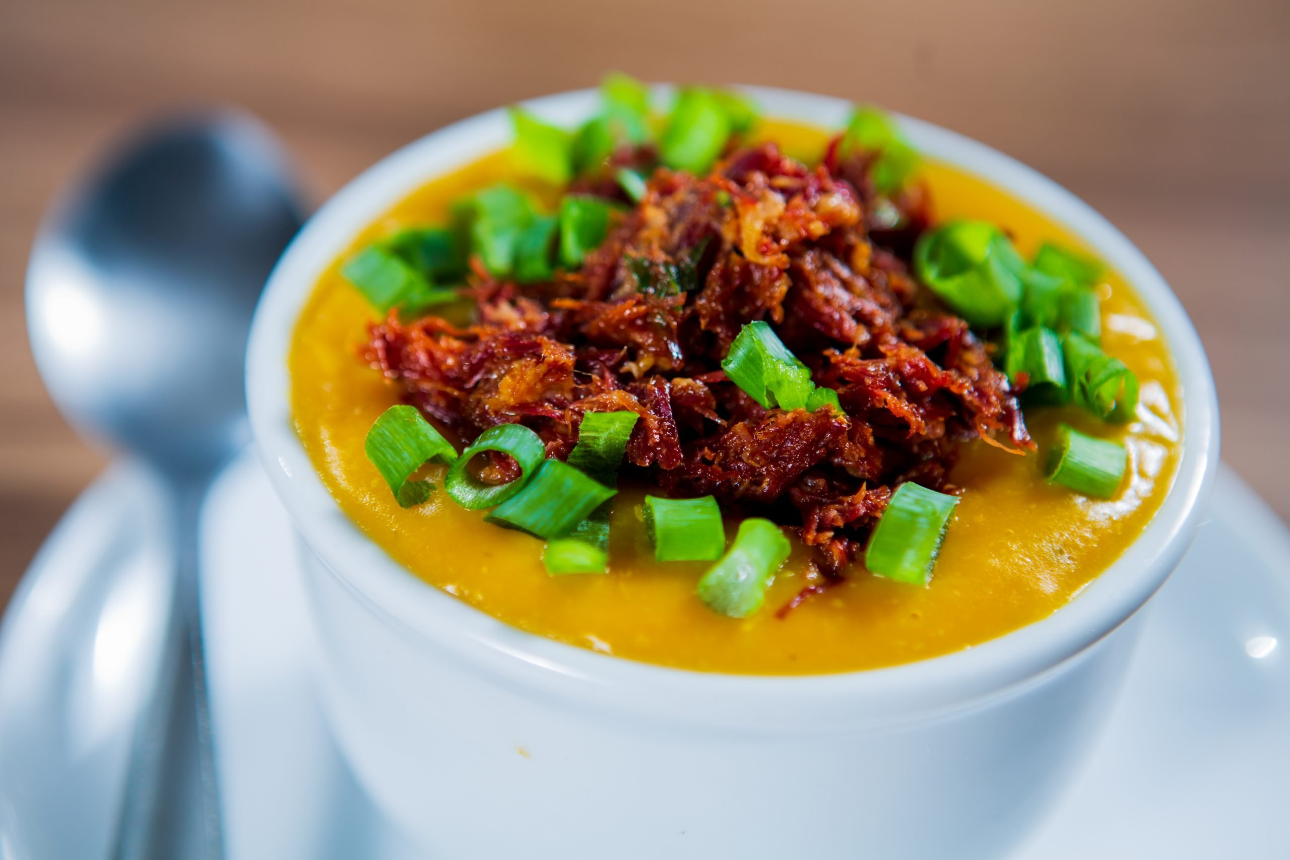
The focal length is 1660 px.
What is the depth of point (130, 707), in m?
0.171
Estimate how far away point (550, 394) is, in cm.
14.3
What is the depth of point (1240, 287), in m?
0.260
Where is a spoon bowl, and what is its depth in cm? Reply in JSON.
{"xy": [162, 286], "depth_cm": 20.8}
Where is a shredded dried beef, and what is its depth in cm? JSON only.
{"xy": [696, 319], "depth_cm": 14.7}
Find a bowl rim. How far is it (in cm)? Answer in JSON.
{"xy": [664, 681], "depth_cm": 12.5}
